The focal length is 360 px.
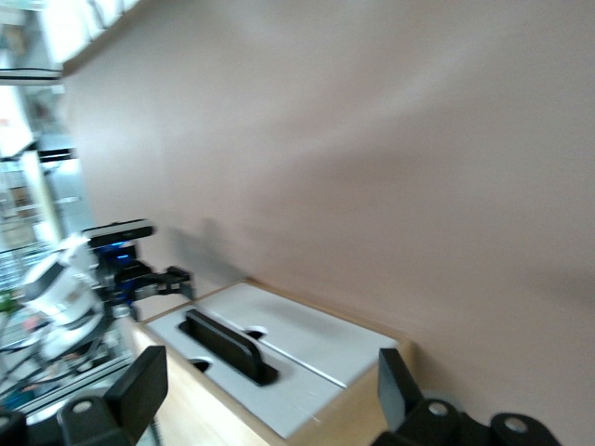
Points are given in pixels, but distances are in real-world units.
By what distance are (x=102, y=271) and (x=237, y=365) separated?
1.105 ft

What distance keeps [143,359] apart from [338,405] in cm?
26.1

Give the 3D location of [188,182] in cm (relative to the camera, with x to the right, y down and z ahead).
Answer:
(-22.7, -8.5, 73.1)

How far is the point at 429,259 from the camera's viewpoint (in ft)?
1.247

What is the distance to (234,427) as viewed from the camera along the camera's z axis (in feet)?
1.132

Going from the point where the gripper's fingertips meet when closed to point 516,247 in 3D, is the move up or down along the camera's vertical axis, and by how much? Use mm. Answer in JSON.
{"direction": "up", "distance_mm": 39}

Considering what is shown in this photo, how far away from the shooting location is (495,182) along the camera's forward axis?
0.313 meters

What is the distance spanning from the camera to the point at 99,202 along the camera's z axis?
4.144 feet

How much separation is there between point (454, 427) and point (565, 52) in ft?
0.928

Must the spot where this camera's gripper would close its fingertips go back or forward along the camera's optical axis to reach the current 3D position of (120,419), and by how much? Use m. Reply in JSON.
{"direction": "back", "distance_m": 0.052}

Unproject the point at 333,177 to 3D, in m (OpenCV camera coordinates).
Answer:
(0.041, -0.058, 0.447)

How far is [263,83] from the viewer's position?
1.616 feet

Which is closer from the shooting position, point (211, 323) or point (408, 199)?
point (408, 199)

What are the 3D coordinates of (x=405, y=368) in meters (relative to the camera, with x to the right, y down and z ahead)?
(0.038, 0.052, 0.130)

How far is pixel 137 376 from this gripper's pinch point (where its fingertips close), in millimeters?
61

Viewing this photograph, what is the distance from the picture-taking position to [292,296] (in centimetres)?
57.3

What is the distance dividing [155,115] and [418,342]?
0.672 m

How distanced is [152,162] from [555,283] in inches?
31.49

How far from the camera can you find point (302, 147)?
47.1cm

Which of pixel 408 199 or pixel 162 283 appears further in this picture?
pixel 162 283

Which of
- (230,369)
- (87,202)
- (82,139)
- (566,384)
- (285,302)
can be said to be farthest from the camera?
(87,202)

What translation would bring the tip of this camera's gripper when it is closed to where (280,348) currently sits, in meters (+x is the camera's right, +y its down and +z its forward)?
(-0.013, 0.091, 0.270)

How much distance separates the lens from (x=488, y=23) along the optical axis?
0.938 feet

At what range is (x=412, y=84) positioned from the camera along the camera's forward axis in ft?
1.129

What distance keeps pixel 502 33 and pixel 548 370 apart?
0.960 feet

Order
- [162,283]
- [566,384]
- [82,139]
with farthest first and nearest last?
[82,139] > [162,283] > [566,384]
